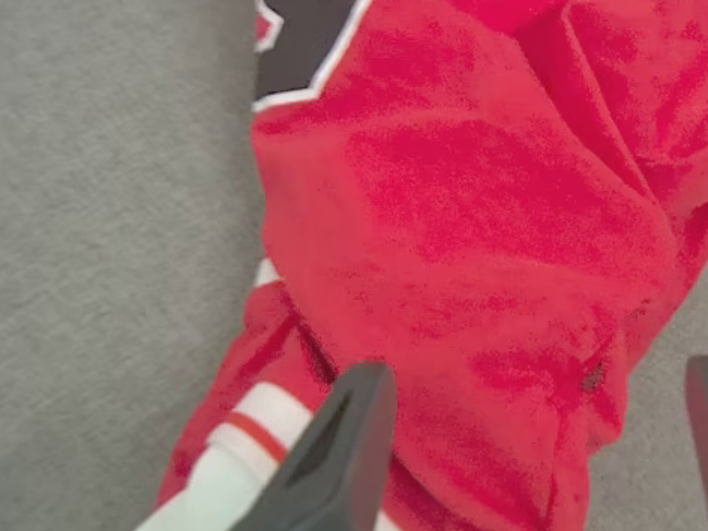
Distance of the garment near 492,188 from the lens?
Answer: 0.201 metres
How far does the spot at 608,269 lie from the point of view of this shot?
Answer: 0.196 metres
The spot at 269,126 or the spot at 153,111, farther from camera?
Answer: the spot at 153,111
Looking at this photo, what's the depth of the spot at 215,170?
Answer: 0.248 metres
please estimate depth for the spot at 90,315
Answer: 0.231 metres
i need the depth for the spot at 342,0
Answer: 0.220 metres
What is the depth value of the spot at 119,254?
Answer: 0.238 metres
Distance between the spot at 153,111 and the garment near 492,188 please
Answer: 0.116 metres
